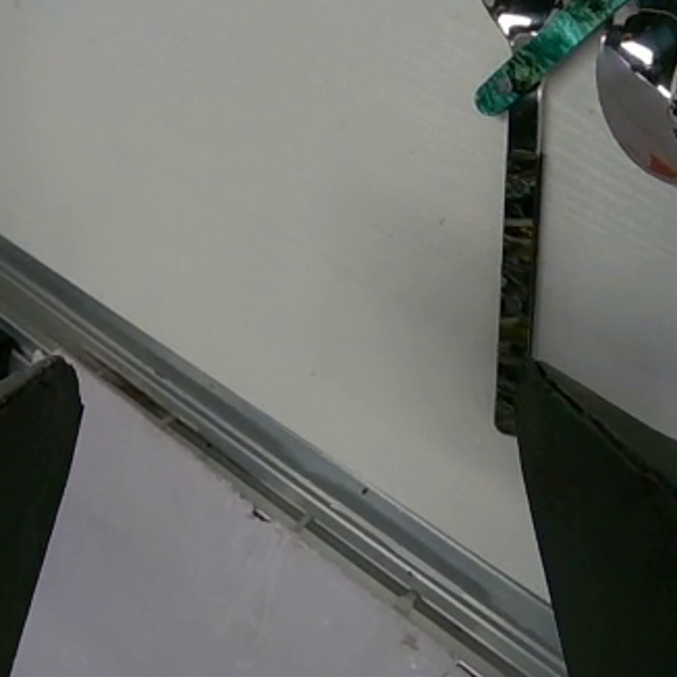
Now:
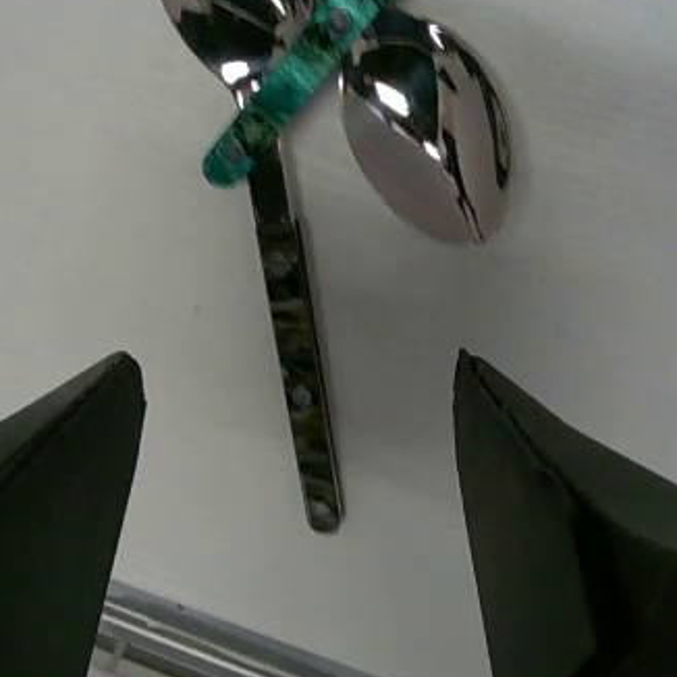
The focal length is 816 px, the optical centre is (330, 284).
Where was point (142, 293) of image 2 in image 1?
[399, 201]
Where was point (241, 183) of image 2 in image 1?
[503, 114]
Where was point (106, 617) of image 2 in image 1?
[301, 484]
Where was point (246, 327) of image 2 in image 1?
[478, 241]
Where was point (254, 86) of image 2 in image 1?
[530, 34]
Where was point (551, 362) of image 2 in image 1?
out of view
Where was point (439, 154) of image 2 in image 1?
[670, 96]
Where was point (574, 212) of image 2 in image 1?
out of view
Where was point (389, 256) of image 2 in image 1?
[612, 196]
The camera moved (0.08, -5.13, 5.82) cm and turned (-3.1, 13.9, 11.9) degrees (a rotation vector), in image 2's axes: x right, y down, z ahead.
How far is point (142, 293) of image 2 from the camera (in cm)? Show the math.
In image 1: (399, 201)
Lens distortion: small
Without the rotation = (399, 201) rotated by (3.1, -13.9, -11.9) degrees = (177, 163)
Shift in y = 163 - 293 = -130 px
Pixels from centre = 163 - 284 = -121 px
Depth = (focal length * move down - pixels from centre * move ahead) / shift = (816 * (-5.13) - (-121) * 5.82) / (-130) = (-4186.08 - (-704.22)) / (-130) = -3481.86 / (-130) = 26.8 cm
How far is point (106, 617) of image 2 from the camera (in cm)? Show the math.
In image 1: (301, 484)
Lens distortion: small
Without the rotation = (301, 484) rotated by (3.1, -13.9, -11.9) degrees = (139, 466)
Shift in y = 466 - 617 = -151 px
Pixels from centre = 466 - 284 = 182 px
Depth = (focal length * move down - pixels from centre * move ahead) / shift = (816 * (-5.13) - 182 * 5.82) / (-151) = (-4186.08 - 1059.24) / (-151) = -5245.32 / (-151) = 34.7 cm
